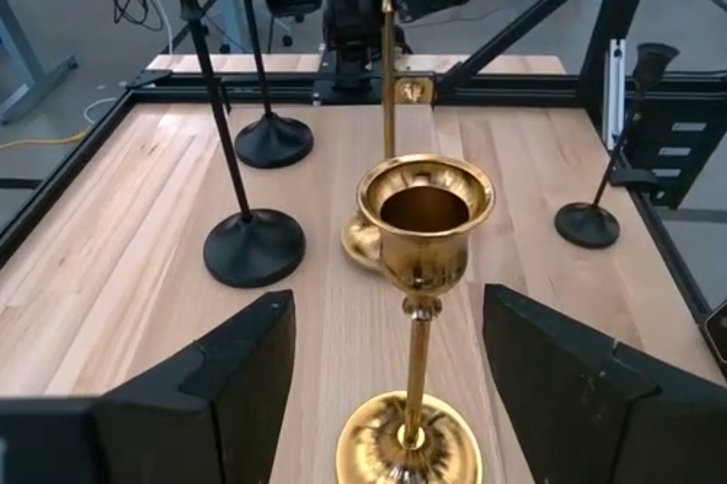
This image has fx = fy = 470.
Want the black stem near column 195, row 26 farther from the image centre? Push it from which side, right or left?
right

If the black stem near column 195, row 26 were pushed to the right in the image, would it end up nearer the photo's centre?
yes

